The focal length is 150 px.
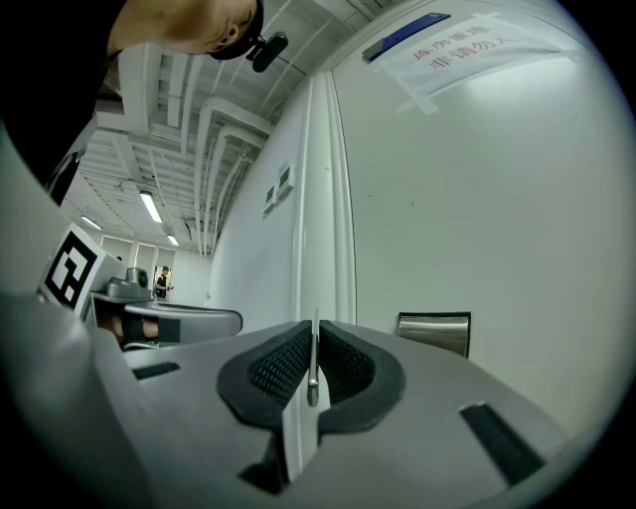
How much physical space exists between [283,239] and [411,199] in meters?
0.296

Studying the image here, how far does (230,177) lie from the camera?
1259mm

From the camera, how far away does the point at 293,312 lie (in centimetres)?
23.5

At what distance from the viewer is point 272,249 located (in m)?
0.420

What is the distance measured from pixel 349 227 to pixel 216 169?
61.16 inches

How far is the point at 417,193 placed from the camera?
5.73 inches

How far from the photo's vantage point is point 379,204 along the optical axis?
185 mm

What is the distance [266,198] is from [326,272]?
0.441m

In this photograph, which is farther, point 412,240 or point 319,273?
point 319,273

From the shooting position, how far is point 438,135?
12.5 cm

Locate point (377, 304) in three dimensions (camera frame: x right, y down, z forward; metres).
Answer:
(0.070, 0.066, 0.163)

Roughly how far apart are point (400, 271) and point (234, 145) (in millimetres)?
1472

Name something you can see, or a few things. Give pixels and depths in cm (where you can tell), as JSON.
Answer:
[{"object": "key", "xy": [312, 359]}, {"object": "lock plate", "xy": [435, 331], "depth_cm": 10.4}]

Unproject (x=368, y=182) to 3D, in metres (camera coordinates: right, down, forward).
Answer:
(0.075, -0.097, 0.204)

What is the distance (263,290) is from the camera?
420 mm

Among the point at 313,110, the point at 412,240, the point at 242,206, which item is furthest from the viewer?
the point at 242,206

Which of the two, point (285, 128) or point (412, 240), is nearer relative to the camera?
point (412, 240)

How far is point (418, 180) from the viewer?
5.73 inches
